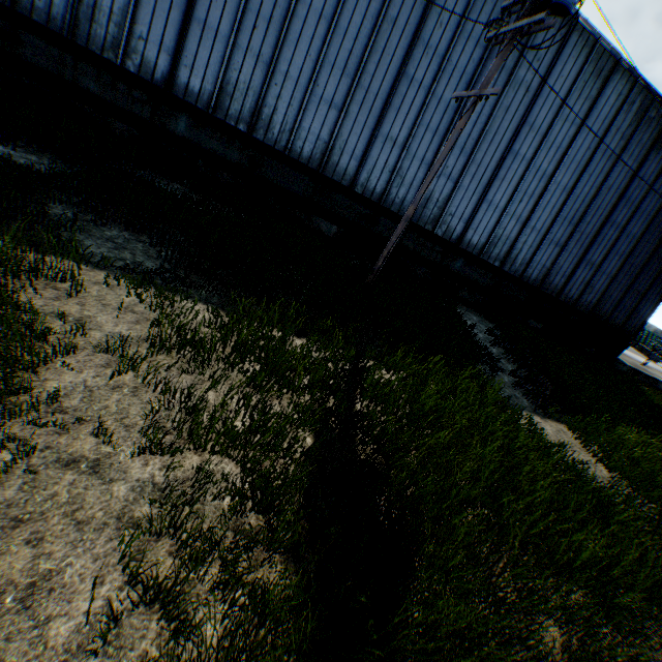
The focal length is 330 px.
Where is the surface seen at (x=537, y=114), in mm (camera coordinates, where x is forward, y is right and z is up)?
(14352, 8947, 9396)

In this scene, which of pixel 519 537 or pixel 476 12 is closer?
pixel 519 537

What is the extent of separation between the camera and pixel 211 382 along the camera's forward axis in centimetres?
450

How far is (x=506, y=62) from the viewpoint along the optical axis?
43.8 ft

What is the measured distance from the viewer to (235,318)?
540cm

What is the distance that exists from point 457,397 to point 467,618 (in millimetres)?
3963

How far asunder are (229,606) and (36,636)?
1193 mm

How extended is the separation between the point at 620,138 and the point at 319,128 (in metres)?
14.5

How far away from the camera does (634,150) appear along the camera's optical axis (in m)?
16.0

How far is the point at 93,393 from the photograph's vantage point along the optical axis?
3.65 m

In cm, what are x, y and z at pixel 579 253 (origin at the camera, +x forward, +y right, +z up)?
(1745, 1312, 406)

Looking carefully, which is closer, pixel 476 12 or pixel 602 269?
pixel 476 12

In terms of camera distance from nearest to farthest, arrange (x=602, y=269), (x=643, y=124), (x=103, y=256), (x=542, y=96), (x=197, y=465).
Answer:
1. (x=197, y=465)
2. (x=103, y=256)
3. (x=542, y=96)
4. (x=643, y=124)
5. (x=602, y=269)

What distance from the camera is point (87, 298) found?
478 centimetres

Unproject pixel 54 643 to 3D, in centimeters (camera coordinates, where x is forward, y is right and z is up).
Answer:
(214, -179, -202)

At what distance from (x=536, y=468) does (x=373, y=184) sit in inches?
468

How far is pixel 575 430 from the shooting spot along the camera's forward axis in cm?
888

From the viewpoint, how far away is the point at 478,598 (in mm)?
3645

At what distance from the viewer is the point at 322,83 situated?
39.9 feet

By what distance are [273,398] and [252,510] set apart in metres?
1.72

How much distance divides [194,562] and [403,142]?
49.3 feet

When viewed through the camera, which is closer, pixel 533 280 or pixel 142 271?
pixel 142 271

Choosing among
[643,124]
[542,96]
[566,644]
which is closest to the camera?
[566,644]
